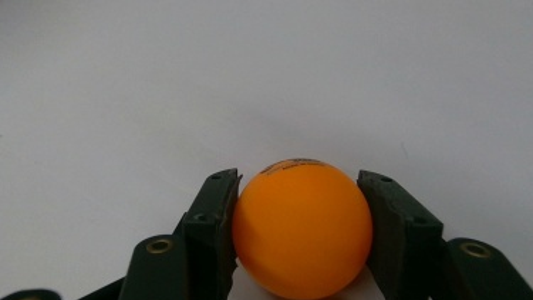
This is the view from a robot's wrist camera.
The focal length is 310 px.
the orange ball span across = 3.3 centimeters
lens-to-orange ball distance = 6.9 centimeters
